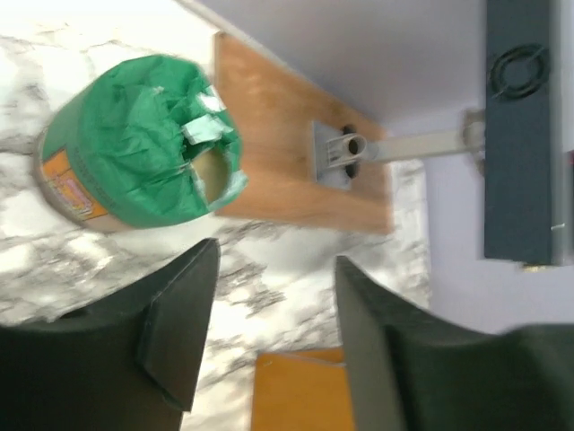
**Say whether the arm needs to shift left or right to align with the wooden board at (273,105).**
Left.

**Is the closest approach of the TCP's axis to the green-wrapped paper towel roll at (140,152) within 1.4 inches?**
No.

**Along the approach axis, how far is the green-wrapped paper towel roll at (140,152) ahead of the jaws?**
7.0 centimeters.

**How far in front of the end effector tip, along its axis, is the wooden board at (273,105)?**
34.0 centimeters.

